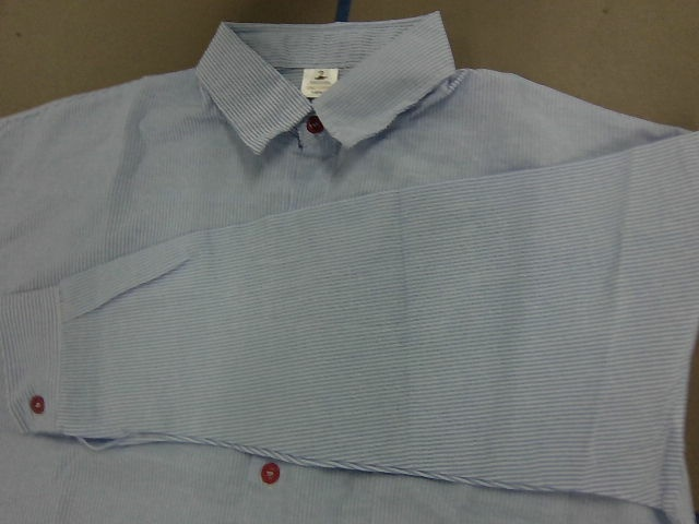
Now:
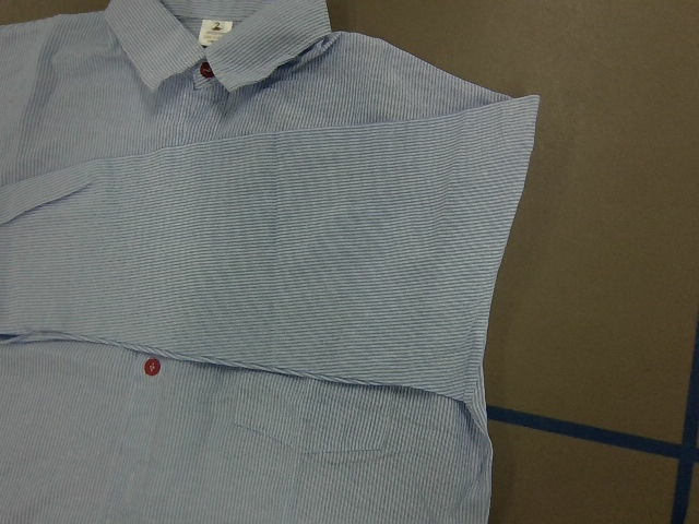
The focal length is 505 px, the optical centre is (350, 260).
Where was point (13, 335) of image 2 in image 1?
[109, 439]
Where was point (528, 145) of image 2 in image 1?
out of view
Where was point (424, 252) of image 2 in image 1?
[596, 324]
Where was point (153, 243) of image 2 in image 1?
[263, 325]
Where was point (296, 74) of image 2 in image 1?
[416, 121]
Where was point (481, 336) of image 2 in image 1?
[682, 429]
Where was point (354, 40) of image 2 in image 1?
[484, 78]
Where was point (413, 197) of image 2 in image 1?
[572, 256]
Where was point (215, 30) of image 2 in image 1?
[319, 79]
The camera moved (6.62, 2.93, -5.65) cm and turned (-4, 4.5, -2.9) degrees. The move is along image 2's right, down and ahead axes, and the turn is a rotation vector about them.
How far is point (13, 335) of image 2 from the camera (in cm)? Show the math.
Match in image 1: (109, 439)
Lens distortion: small
With the camera's turn undone = (109, 439) rotated by (4, -4.5, 2.9) degrees = (56, 393)
Disparity in y = 393 - 335 = 58 px
Pixels from centre = 393 - 260 = 133 px
Depth = (focal length · move down - pixels from centre · move ahead) / disparity = (505 · 2.93 - 133 · (-5.65)) / 58 = (1479.65 - (-751.45)) / 58 = 2231.1 / 58 = 38.5 cm
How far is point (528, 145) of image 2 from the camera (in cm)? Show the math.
Match in image 1: out of view, so can't triangulate
Estimated depth ≈ 35.8 cm
